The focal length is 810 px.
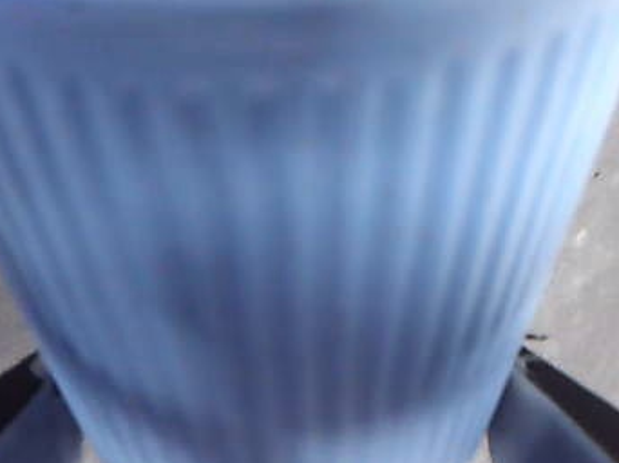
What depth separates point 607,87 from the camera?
0.226ft

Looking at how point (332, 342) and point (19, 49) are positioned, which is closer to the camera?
point (19, 49)

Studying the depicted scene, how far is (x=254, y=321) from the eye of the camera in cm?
7.1

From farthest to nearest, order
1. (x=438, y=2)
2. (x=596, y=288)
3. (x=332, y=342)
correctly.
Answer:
(x=596, y=288) → (x=332, y=342) → (x=438, y=2)

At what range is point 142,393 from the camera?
83 mm

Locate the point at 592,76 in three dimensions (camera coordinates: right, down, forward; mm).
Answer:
(22, -12, 65)

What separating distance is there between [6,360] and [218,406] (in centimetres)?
16.7

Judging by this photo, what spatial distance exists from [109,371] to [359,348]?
2.6cm

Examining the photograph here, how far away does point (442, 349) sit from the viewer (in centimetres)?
8.1

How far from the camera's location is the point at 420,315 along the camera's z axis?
7.5cm

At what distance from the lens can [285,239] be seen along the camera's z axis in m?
0.064

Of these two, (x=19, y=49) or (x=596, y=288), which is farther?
(x=596, y=288)

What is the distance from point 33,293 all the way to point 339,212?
3.4cm

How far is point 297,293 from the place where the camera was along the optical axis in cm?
6.9

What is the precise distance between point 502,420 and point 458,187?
0.215 ft

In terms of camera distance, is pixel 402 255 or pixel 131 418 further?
pixel 131 418

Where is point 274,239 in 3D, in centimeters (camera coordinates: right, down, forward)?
(-0.3, 0.1, 6.4)

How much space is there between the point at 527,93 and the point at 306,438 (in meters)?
0.044

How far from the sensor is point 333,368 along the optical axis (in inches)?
3.04

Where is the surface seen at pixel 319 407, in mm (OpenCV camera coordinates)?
(1, 17, 82)

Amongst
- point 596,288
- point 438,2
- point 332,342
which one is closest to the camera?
point 438,2

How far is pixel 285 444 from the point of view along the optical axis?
8.6 cm
